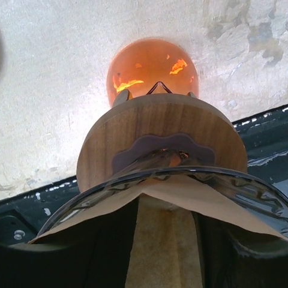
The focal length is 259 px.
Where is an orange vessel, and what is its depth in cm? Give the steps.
Pixel: (152, 60)
Endpoints: (107, 74), (193, 65)
Size in the image = √((193 - 107)² + (74 - 65)²) = 86 px
Real size ≈ 8.5 cm
Depth = focal length × real size / size in the image = 259 × 8.5 / 86 = 25.6 cm
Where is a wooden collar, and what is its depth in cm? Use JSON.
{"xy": [159, 123], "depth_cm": 13.0}
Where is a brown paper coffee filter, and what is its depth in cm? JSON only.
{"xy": [183, 191], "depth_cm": 9.7}
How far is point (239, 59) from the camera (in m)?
0.26
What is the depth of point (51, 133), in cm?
28.1
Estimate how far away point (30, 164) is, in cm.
30.0
